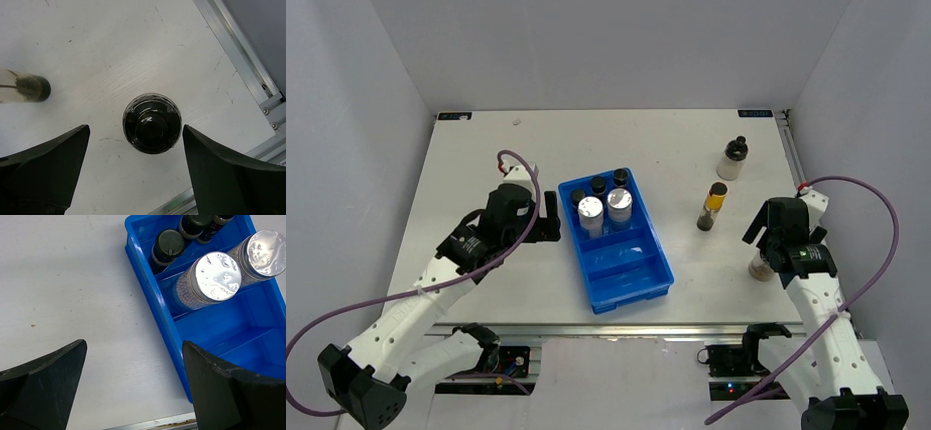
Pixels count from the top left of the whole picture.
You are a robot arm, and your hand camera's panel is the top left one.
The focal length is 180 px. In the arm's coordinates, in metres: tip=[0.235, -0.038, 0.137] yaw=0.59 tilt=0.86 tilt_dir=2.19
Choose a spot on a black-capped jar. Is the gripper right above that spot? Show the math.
Black-capped jar: pixel (152, 123)
Spot straight below the gripper: (136, 129)
Gap right in the image ≈ 0.015 m
Gap up in the image ≈ 0.006 m
Image right, in the arm's axes = (cos(yaw), sin(yaw)) = (cos(0.59), sin(0.59)) = (0.831, 0.556)
Image up, in the arm's axes = (-sin(yaw), cos(yaw)) = (-0.556, 0.831)
Move = gap right * image right + gap up * image up = 0.015 * (0.831, 0.556) + 0.006 * (-0.556, 0.831) = (0.009, 0.013) m
Goal = tip + move = (0.235, -0.038) + (0.009, 0.013) = (0.244, -0.025) m
Length of the move = sqrt(0.009^2 + 0.013^2) = 0.016 m
Lined up (within 0.02 m)? 0.016 < 0.02, so yes
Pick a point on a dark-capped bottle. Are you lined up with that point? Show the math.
Dark-capped bottle: pixel (27, 87)
Spot straight below the gripper: (136, 129)
Gap right in the image ≈ -0.146 m
Gap up in the image ≈ 0.043 m
Image right, in the arm's axes = (cos(yaw), sin(yaw)) = (cos(0.59), sin(0.59)) = (0.831, 0.556)
Image up, in the arm's axes = (-sin(yaw), cos(yaw)) = (-0.556, 0.831)
Move = gap right * image right + gap up * image up = -0.146 * (0.831, 0.556) + 0.043 * (-0.556, 0.831) = (-0.145, -0.045) m
Goal = tip + move = (0.235, -0.038) + (-0.145, -0.045) = (0.090, -0.083) m
Length of the move = sqrt((-0.145)^2 + (-0.045)^2) = 0.152 m
Lined up (within 0.02 m)? 0.152 >= 0.02, so no
